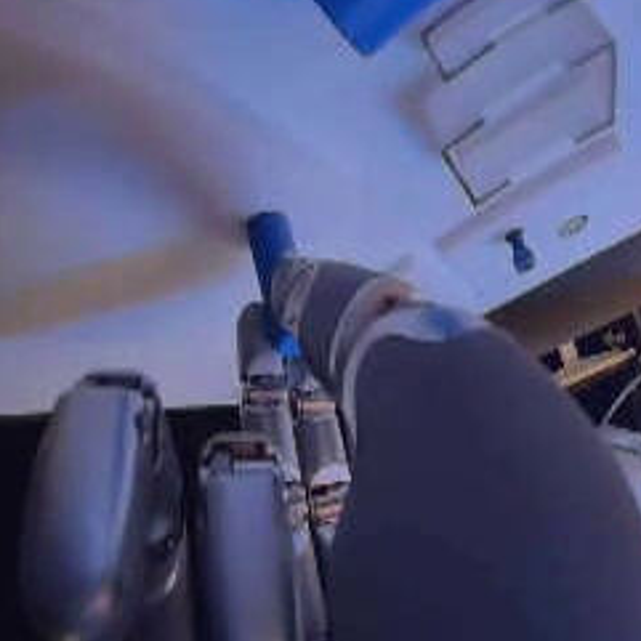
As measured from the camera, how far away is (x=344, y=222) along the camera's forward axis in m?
0.17

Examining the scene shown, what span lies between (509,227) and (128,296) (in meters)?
0.20

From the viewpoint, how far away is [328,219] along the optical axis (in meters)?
0.17

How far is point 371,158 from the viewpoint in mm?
141

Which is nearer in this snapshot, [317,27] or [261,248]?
[317,27]

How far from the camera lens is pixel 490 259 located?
22.7 centimetres

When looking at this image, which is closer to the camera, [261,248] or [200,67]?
[200,67]

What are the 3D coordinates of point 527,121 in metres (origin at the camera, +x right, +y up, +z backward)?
(0.073, 0.064, -0.116)

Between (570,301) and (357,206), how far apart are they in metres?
0.36

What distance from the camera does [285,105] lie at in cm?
11.2

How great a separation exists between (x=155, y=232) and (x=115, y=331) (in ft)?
0.22

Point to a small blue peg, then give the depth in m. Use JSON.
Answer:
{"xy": [269, 251], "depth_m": 0.132}

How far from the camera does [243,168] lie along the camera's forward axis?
0.420 ft

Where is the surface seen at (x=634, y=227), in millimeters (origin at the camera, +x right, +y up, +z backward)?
(266, 84, -238)

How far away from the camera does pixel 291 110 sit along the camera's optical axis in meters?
0.11

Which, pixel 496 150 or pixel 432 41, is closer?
pixel 432 41

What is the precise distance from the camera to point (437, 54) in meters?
0.10

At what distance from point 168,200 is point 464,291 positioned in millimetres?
210
